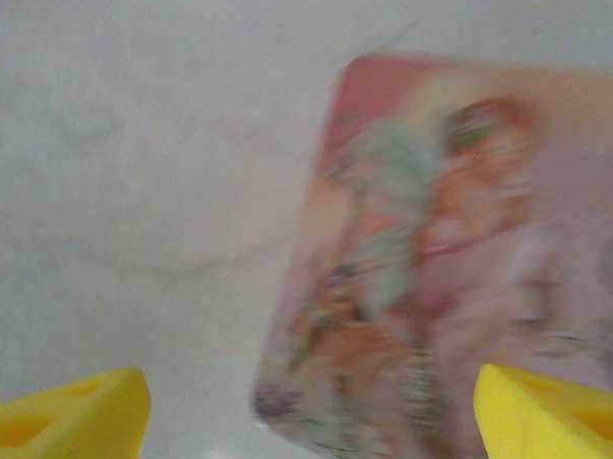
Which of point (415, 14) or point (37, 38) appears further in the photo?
point (37, 38)

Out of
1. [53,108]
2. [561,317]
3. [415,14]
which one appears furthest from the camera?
[53,108]

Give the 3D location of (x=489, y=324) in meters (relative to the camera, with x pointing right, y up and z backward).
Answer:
(0.071, -0.037, -0.156)

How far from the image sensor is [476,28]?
255 mm

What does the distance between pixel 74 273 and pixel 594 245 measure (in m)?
0.358

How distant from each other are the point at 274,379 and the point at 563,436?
0.133 m

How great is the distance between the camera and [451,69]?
6.80 inches

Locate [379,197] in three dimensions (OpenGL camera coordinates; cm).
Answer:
(3.1, 1.4, -17.5)

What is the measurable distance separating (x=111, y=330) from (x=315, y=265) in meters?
0.220

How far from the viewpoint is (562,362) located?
14.7 cm

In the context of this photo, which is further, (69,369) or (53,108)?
(53,108)

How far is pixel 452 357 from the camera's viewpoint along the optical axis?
15.9 cm

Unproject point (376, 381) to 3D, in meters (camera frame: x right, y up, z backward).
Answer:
(0.029, -0.064, -0.167)

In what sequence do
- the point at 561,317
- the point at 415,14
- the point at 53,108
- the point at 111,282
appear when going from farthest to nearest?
the point at 53,108 → the point at 111,282 → the point at 415,14 → the point at 561,317

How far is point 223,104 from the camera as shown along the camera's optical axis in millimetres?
310

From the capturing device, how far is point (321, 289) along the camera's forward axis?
178 mm

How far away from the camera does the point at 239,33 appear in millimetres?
313

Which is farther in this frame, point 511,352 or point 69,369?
point 69,369

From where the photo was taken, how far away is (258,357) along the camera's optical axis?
0.275 m

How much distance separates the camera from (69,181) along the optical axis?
13.88 inches

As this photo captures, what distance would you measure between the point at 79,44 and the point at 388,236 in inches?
14.15

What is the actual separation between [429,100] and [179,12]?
0.852 ft

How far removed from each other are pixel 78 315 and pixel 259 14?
0.282m
